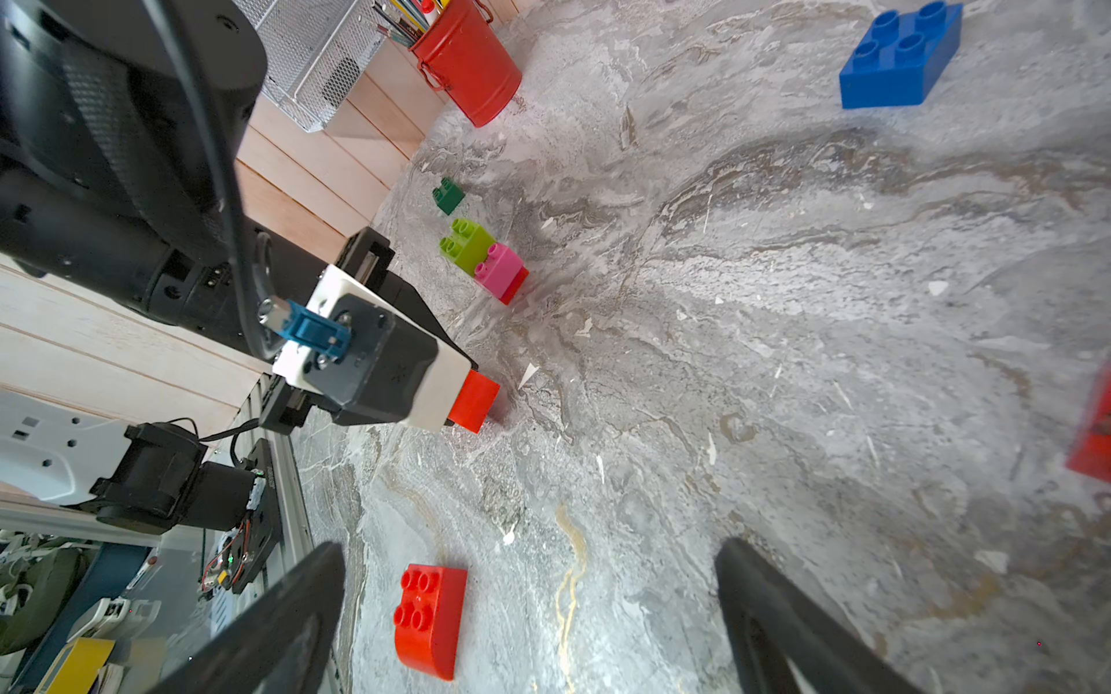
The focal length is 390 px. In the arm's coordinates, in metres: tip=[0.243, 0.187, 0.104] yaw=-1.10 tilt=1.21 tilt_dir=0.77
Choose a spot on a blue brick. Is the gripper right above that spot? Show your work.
Blue brick: at (904, 51)
Going straight down, the gripper lands at: (684, 598)
Error right in the picture ≈ 0.153 m
Error up in the picture ≈ 0.182 m
Picture right, in the arm's axes = (cos(yaw), sin(yaw)) = (cos(-1.10), sin(-1.10)) = (0.454, -0.891)
Picture up, in the arm's axes = (-sin(yaw), cos(yaw)) = (0.891, 0.454)
Move = error right × picture right + error up × picture up = 0.153 × (0.454, -0.891) + 0.182 × (0.891, 0.454) = (0.232, -0.054) m
Goal = tip + move = (0.243, 0.187) + (0.232, -0.054) = (0.475, 0.133) m
Length of the move = √(0.232² + (-0.054)²) = 0.238 m
Lined up (within 0.02 m)? 0.238 ≥ 0.02, so no
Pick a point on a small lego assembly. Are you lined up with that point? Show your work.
Small lego assembly: at (434, 586)
Going straight down, the gripper lands at: (684, 598)
Error right in the picture ≈ -0.132 m
Error up in the picture ≈ 0.010 m
Picture right, in the arm's axes = (cos(yaw), sin(yaw)) = (cos(-1.10), sin(-1.10)) = (0.454, -0.891)
Picture up, in the arm's axes = (-sin(yaw), cos(yaw)) = (0.891, 0.454)
Move = error right × picture right + error up × picture up = -0.132 × (0.454, -0.891) + 0.010 × (0.891, 0.454) = (-0.051, 0.122) m
Goal = tip + move = (0.243, 0.187) + (-0.051, 0.122) = (0.192, 0.309) m
Length of the move = √((-0.051)² + 0.122²) = 0.132 m
Lined up (within 0.02 m)? 0.132 ≥ 0.02, so no
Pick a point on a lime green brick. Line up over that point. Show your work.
Lime green brick: at (464, 247)
Going straight down, the gripper lands at: (684, 598)
Error right in the picture ≈ -0.093 m
Error up in the picture ≈ 0.207 m
Picture right, in the arm's axes = (cos(yaw), sin(yaw)) = (cos(-1.10), sin(-1.10)) = (0.454, -0.891)
Picture up, in the arm's axes = (-sin(yaw), cos(yaw)) = (0.891, 0.454)
Move = error right × picture right + error up × picture up = -0.093 × (0.454, -0.891) + 0.207 × (0.891, 0.454) = (0.142, 0.177) m
Goal = tip + move = (0.243, 0.187) + (0.142, 0.177) = (0.385, 0.364) m
Length of the move = √(0.142² + 0.177²) = 0.227 m
Lined up before moving (within 0.02 m)? 0.227 ≥ 0.02, so no
